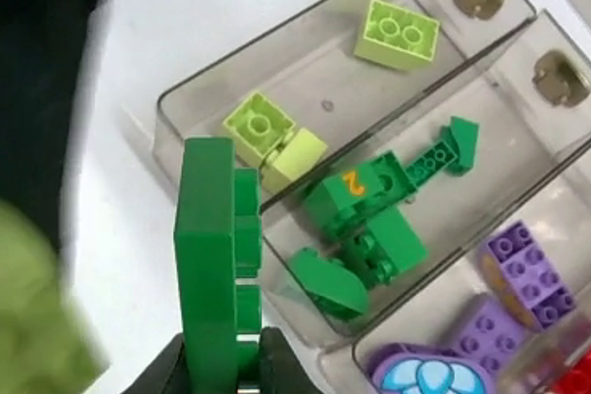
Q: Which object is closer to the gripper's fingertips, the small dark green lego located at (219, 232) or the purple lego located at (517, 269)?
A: small dark green lego
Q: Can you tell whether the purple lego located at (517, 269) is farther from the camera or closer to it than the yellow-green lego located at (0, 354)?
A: farther
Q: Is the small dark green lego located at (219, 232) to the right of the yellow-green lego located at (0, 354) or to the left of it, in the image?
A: right
